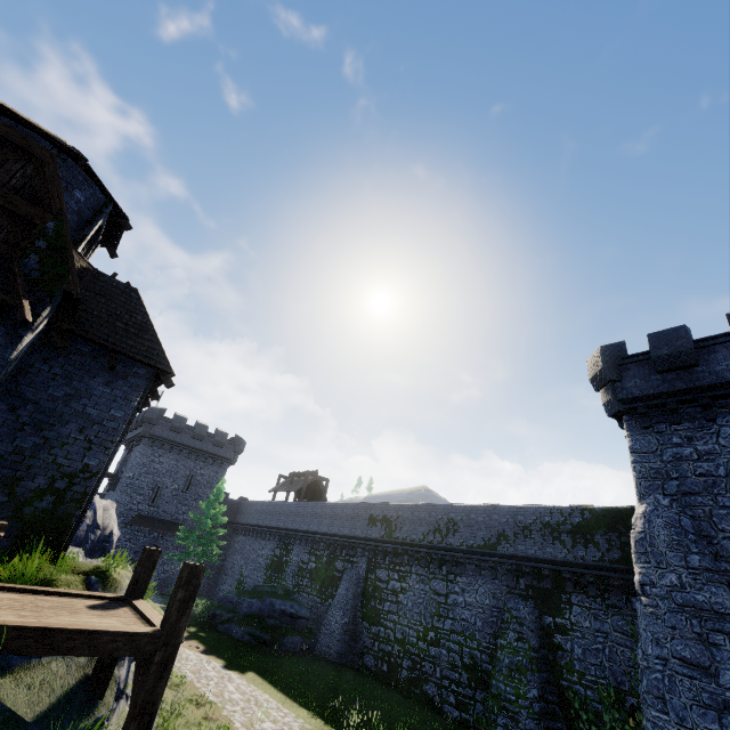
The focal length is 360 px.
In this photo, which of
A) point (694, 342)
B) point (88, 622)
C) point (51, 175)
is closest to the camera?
point (88, 622)

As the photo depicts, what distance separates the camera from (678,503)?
44.8ft

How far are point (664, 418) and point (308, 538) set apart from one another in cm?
2919

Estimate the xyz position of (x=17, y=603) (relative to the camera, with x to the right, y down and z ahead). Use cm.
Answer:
(-604, 415, 634)

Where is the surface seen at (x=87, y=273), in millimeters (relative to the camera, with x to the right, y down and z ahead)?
(-9660, -3194, 12695)

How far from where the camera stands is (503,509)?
69.2ft

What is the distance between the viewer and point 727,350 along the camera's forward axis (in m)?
14.2

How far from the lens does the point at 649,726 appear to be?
11.4m

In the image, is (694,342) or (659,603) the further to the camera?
(694,342)

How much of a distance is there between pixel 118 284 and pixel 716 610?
75.1 ft

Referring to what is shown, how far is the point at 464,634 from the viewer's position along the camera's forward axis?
20094 mm

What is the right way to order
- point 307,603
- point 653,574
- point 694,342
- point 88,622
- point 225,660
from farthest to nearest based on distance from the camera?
point 307,603 > point 225,660 > point 694,342 > point 653,574 > point 88,622

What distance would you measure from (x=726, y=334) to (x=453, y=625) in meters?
19.6

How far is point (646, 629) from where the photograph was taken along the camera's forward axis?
12531 millimetres

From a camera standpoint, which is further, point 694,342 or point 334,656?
point 334,656

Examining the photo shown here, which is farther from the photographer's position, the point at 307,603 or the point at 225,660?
the point at 307,603

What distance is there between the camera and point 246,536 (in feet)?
139

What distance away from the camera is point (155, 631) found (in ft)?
19.9

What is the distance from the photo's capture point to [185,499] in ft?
133

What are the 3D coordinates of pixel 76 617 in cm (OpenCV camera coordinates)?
(-493, 432, 624)

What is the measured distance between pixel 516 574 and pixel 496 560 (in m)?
1.10

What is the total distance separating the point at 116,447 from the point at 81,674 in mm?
5780

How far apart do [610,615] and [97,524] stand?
23109 millimetres
